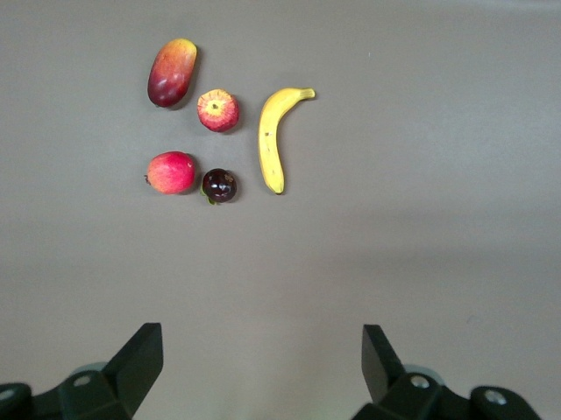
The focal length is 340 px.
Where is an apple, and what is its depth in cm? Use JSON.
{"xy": [217, 109], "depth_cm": 55.6}
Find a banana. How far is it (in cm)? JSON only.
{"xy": [271, 140], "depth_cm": 58.5}
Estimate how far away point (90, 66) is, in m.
0.617
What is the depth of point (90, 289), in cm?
66.7
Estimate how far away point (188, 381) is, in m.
0.681
